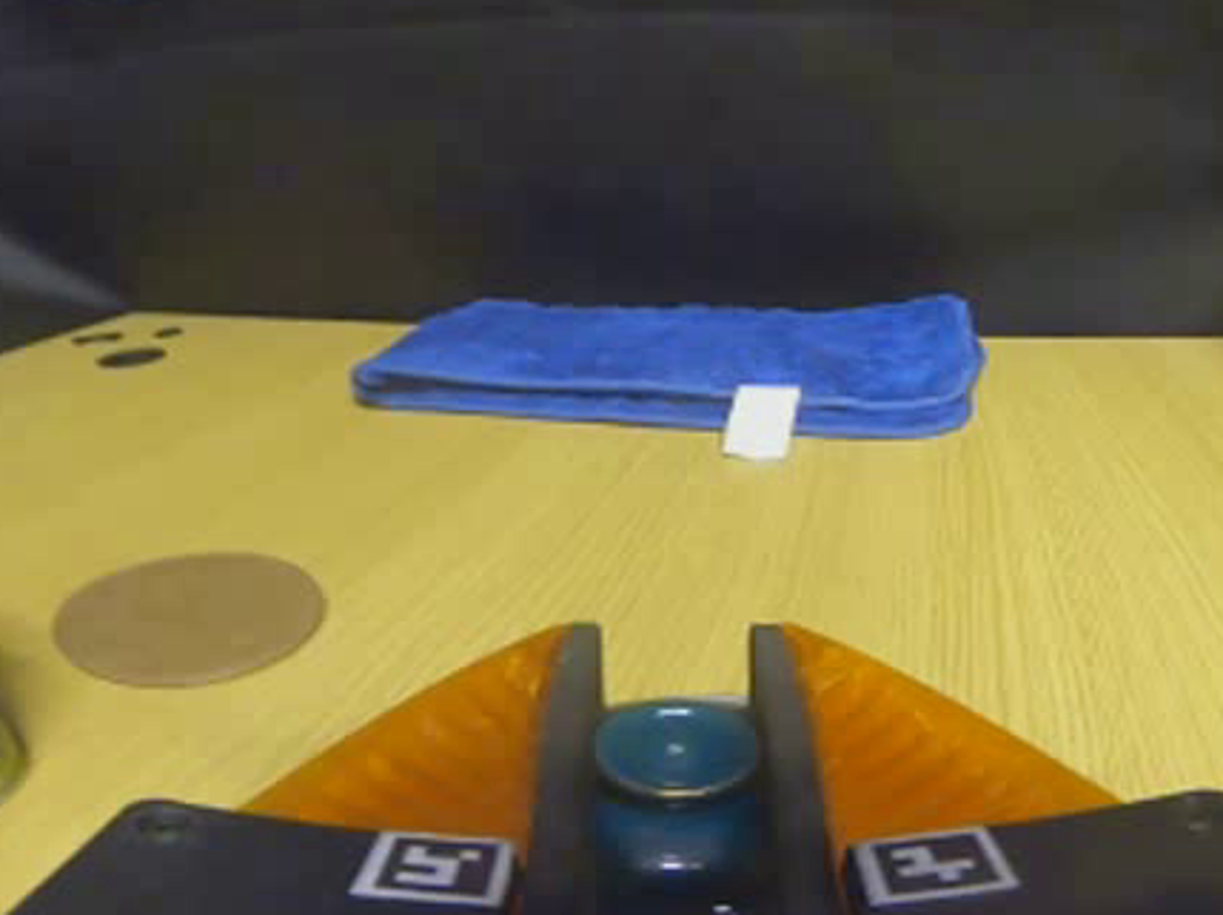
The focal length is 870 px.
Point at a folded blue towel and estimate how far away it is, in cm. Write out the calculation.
Position in the image: (679, 360)
Endpoints: (355, 387), (979, 375)
Apparent size = sqrt((979 - 355)**2 + (387 - 375)**2) = 624 px
Actual size ~ 34.3 cm
Depth = focal length * actual size / apparent size = 870 * 34.3 / 624 = 47.8 cm
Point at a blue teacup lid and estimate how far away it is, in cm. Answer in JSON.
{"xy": [671, 751], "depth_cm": 10.7}
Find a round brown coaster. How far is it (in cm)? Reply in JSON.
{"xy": [189, 614], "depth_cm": 24.8}
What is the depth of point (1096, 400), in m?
0.431
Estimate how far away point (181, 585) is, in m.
0.265
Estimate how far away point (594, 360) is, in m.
0.484
